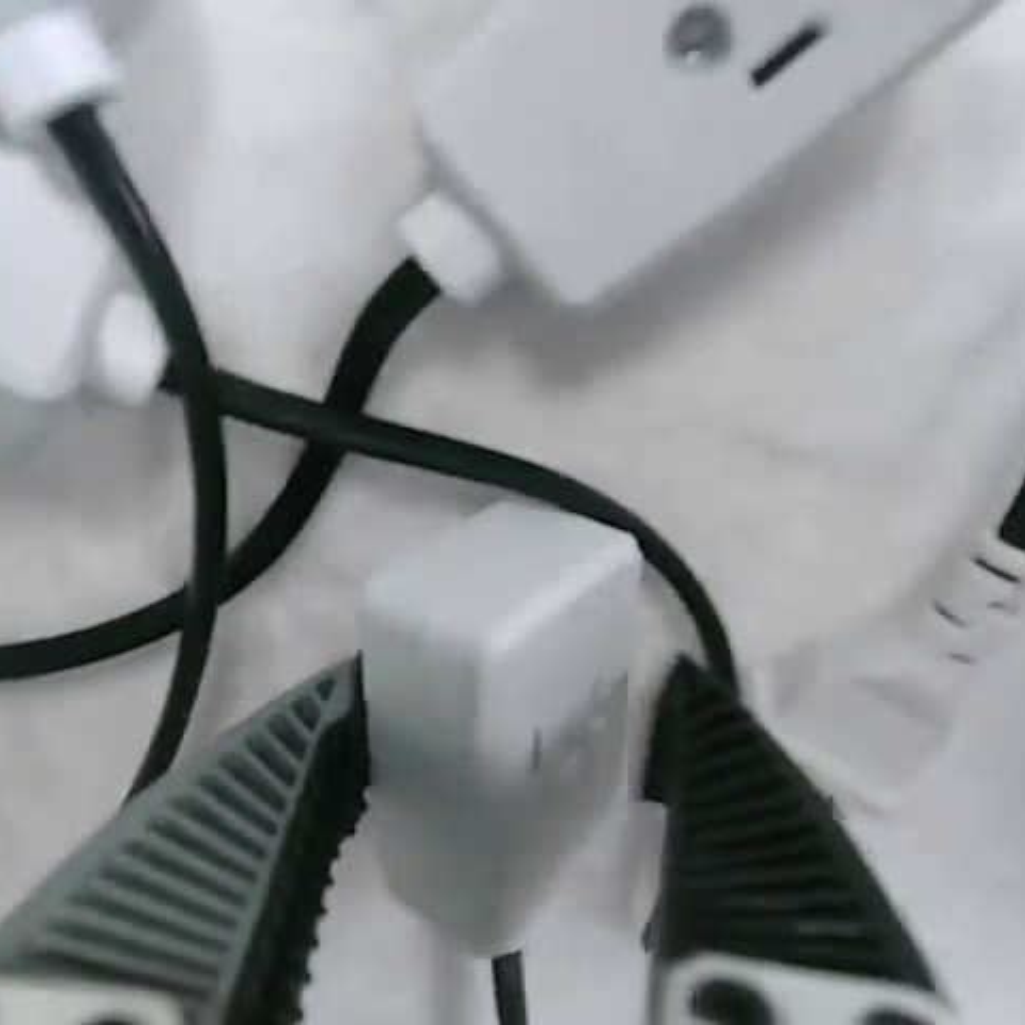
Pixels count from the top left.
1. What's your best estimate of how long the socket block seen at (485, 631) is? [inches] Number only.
2
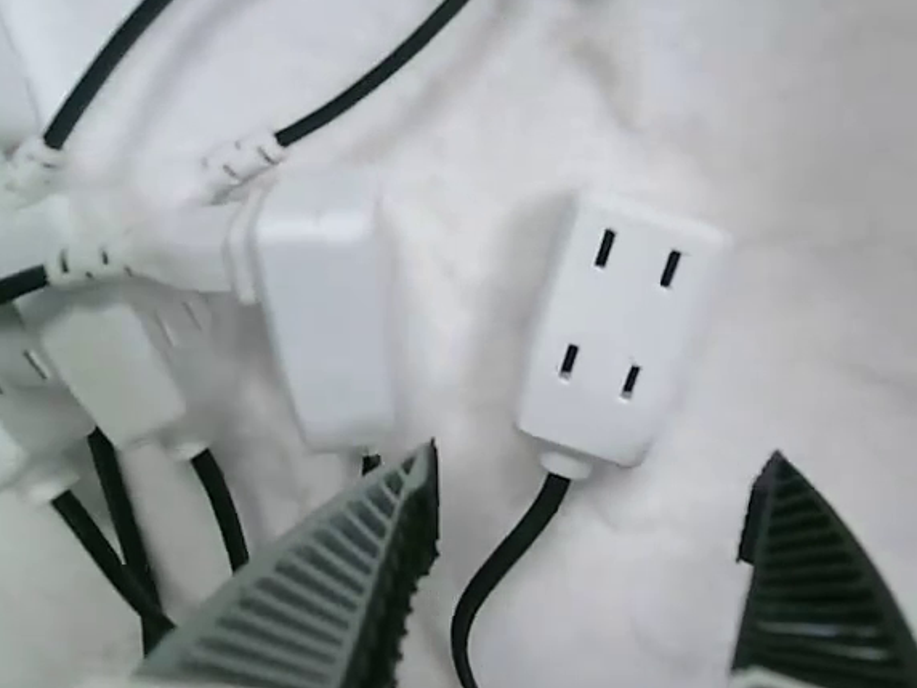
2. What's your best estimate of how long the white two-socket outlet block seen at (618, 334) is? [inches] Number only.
2
